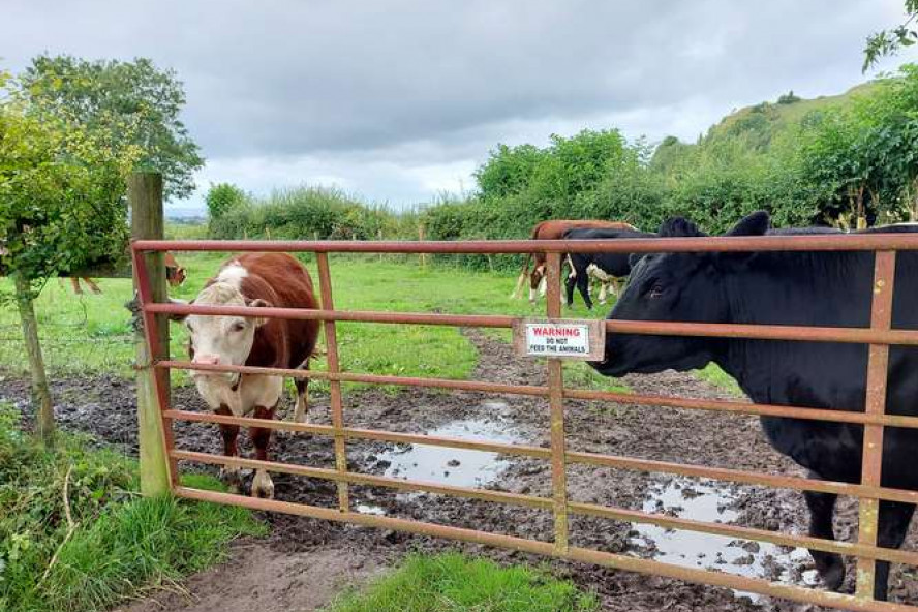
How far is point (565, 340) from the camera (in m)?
2.537
